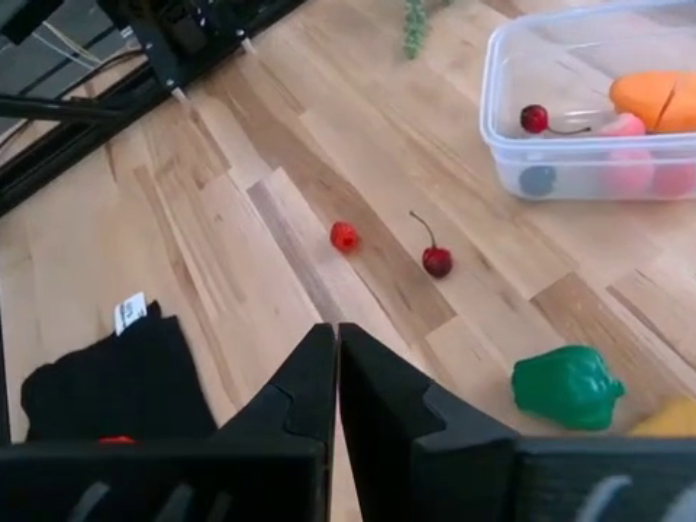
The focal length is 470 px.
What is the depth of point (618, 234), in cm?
33.0
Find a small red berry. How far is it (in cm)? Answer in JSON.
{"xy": [345, 238], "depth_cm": 39.4}
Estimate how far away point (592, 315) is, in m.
0.31
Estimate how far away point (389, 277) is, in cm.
37.8
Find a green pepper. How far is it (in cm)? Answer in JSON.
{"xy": [567, 390], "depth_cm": 26.3}
